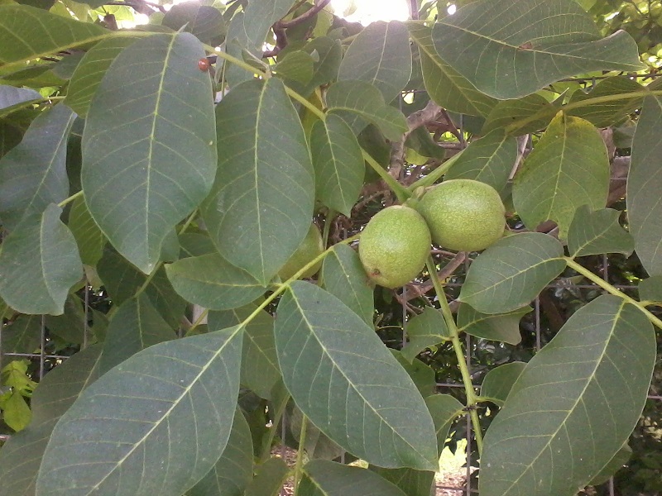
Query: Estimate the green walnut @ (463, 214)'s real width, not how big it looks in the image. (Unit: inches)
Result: 1.5
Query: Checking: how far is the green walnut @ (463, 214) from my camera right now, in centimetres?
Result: 45.3
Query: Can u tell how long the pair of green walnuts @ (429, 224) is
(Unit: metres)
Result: 0.080
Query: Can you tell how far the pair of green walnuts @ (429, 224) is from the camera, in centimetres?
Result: 46.9
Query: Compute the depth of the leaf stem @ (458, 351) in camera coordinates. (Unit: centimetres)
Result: 45.4
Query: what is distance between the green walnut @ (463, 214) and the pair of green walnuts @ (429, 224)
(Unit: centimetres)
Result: 2.4
